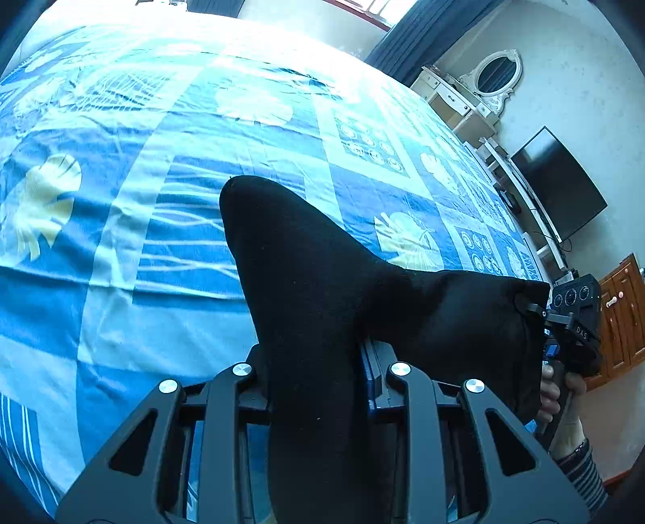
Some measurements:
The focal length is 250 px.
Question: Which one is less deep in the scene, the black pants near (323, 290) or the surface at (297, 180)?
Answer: black pants near (323, 290)

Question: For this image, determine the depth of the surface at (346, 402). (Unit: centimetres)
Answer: 8.3

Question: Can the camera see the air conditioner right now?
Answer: No

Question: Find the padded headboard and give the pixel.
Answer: Not in view

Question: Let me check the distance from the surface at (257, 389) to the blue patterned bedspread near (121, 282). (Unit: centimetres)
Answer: 13.4

